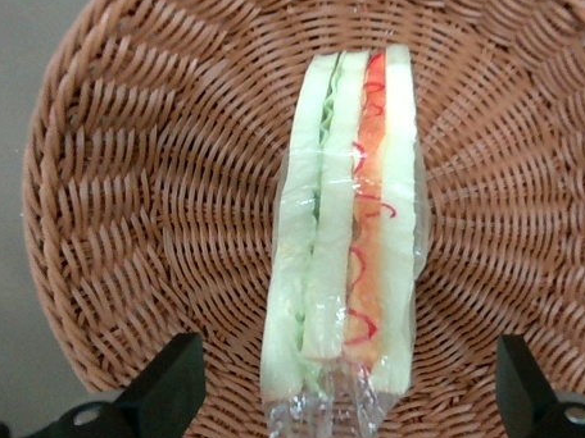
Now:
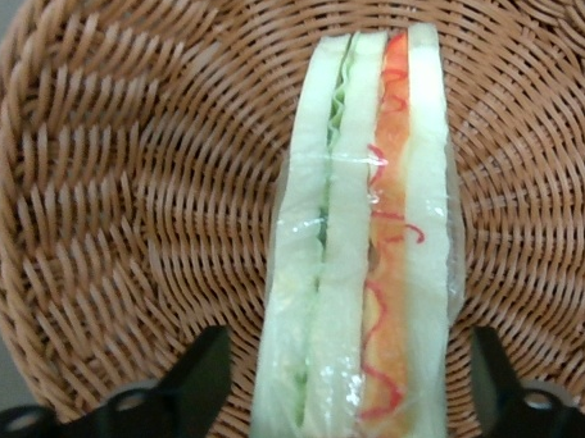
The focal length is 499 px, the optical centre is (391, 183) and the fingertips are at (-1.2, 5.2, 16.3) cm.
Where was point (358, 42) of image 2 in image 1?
[345, 60]
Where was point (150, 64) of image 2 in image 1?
[169, 77]
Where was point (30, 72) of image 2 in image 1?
[74, 83]
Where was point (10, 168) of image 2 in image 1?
[55, 163]
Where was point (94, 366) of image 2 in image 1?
[117, 335]
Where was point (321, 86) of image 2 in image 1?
[314, 96]
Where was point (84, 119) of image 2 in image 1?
[113, 123]
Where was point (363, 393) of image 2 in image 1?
[347, 325]
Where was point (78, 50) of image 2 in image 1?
[113, 65]
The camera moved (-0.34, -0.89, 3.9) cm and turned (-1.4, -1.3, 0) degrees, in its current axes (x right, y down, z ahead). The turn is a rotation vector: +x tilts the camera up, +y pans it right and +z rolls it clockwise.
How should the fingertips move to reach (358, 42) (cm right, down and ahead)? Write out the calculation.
Same point in image 1: (345, 60)
Lens distortion: small
With the camera's turn undone = (345, 60) rotated by (1.4, 1.3, 0) degrees = (356, 47)
Shift in y = 47 - 42 = 5 px, too small to triangulate
Depth: about 18.1 cm
Right of the camera = (x - centre x) * depth / focal length = (358 - 391) * 18.1 / 499 = -1.2 cm
Down from the camera = (y - centre y) * depth / focal length = (42 - 183) * 18.1 / 499 = -5.1 cm
From the fingertips = (right, down, depth) - fingertips = (-1.2, -5.1, 18.1) - (-1.2, 5.2, 16.3) = (0.0, -10.3, 1.8) cm
Between the fingers? no
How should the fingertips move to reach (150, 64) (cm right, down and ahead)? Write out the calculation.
Same point in image 1: (169, 77)
Lens distortion: small
With the camera's turn undone = (169, 77) rotated by (1.4, 1.3, 0) degrees = (181, 65)
Shift in x = 181 - 150 = 31 px
Pixels from centre = 181 - 391 = -210 px
Depth = (focal length * move right - pixels from centre * move ahead) / shift = (499 * (-0.34) - (-210) * 3.9) / 31 = (-169.66 - (-819)) / 31 = 649.34 / 31 = 20.9 cm
Right of the camera = (x - centre x) * depth / focal length = (150 - 391) * 20.9 / 499 = -10.1 cm
Down from the camera = (y - centre y) * depth / focal length = (64 - 183) * 20.9 / 499 = -5.0 cm
From the fingertips = (right, down, depth) - fingertips = (-10.1, -5.0, 20.9) - (-1.2, 5.2, 16.3) = (-8.9, -10.2, 4.6) cm
Between the fingers? no
